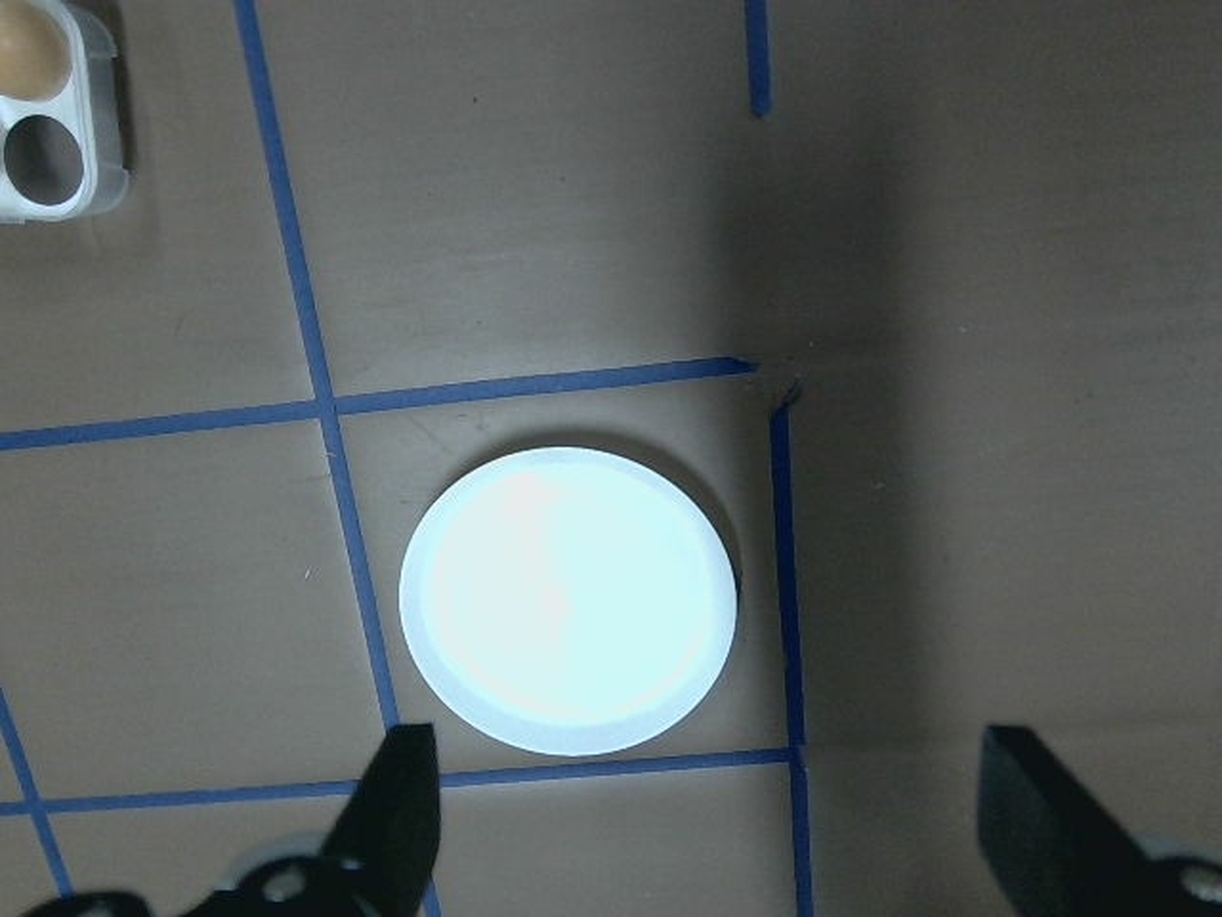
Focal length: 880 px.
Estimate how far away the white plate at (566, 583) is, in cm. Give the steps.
Actual size ≈ 18.3 cm
Edges: (400, 600), (736, 600)
Size in the image = 736 - 400 = 336 px
Depth = focal length · actual size / size in the image = 880 · 18.3 / 336 = 47.9 cm
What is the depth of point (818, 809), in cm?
52.7
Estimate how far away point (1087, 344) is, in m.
0.440
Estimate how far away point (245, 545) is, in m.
0.494
